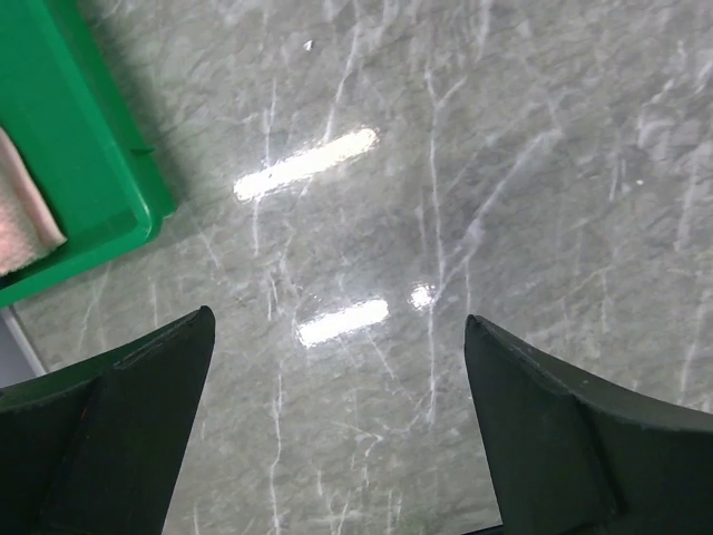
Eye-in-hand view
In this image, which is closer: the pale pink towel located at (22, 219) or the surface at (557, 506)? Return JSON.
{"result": "surface at (557, 506)"}

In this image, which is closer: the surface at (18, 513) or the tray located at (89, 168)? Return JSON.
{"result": "surface at (18, 513)"}

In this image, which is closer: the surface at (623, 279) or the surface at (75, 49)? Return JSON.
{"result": "surface at (75, 49)"}

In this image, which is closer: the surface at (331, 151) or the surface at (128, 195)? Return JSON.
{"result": "surface at (128, 195)"}

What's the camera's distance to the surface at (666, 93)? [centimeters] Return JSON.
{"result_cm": 29.6}

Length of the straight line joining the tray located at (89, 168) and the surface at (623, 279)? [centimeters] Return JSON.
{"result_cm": 42.1}

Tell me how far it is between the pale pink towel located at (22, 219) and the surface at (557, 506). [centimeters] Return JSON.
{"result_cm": 38.7}

